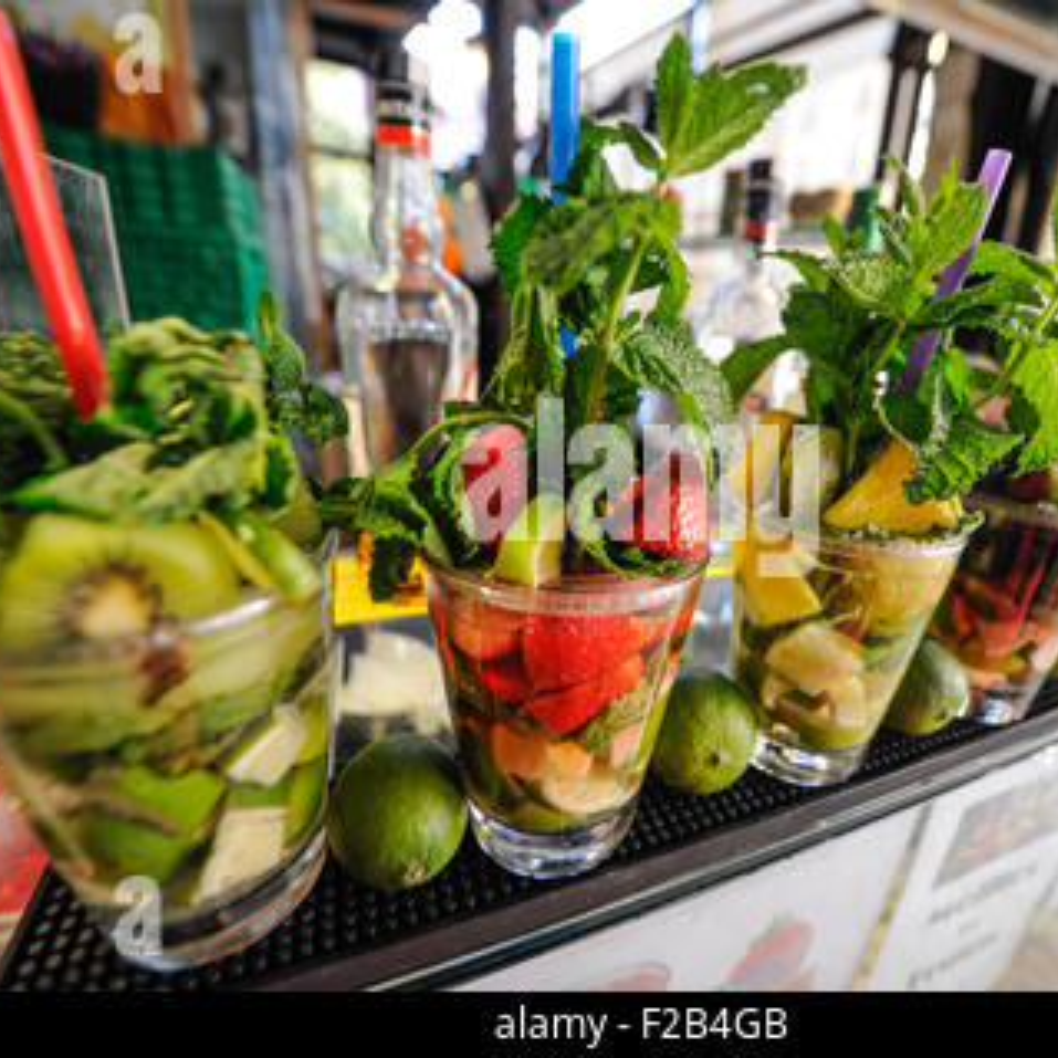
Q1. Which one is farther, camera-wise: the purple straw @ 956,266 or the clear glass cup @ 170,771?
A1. The purple straw.

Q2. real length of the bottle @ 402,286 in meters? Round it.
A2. 0.31 m.

